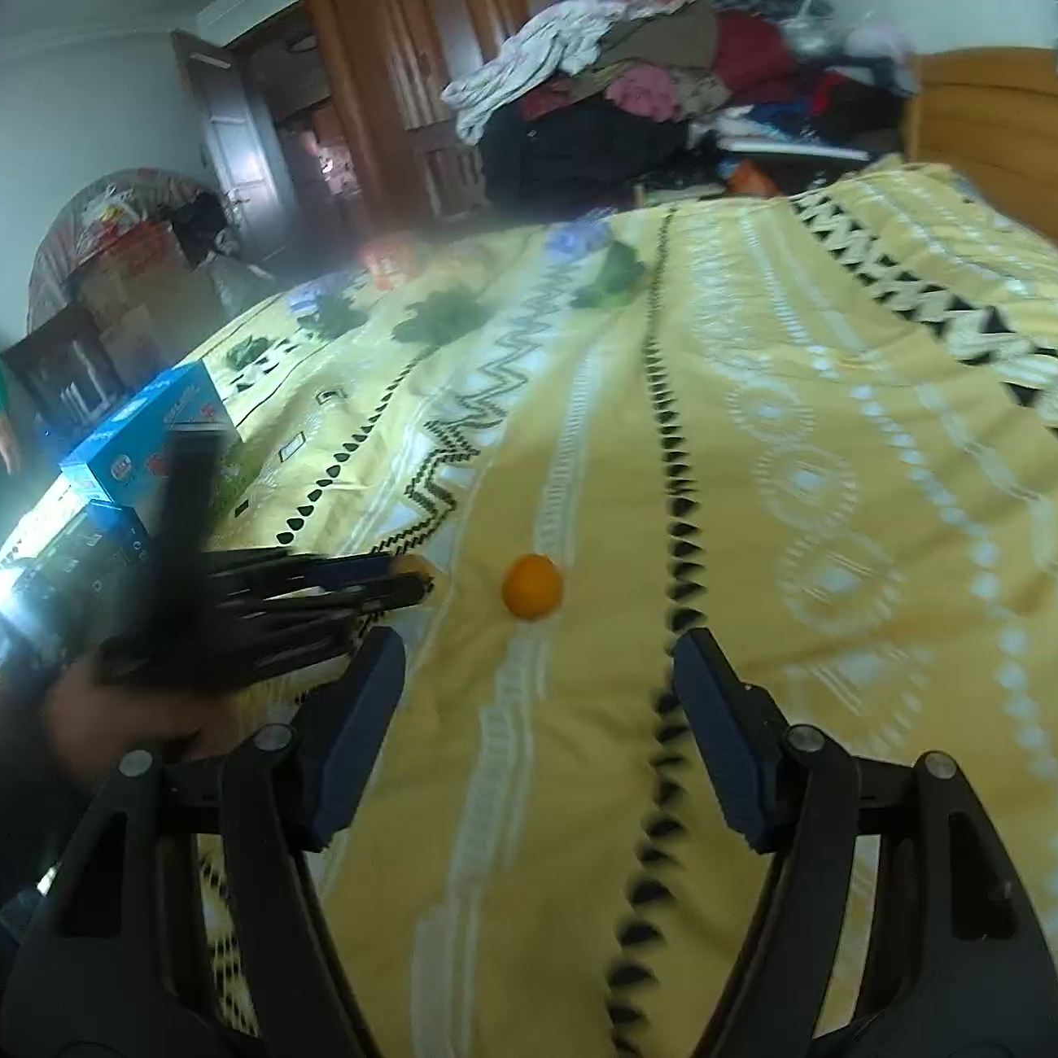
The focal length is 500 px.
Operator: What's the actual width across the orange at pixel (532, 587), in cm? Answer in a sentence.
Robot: The estimated width of the orange at pixel (532, 587) is 3.6 centimetres.
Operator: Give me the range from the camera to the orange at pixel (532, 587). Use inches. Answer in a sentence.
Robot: From the viewpoint of this photo, the orange at pixel (532, 587) is 11.1 inches away.
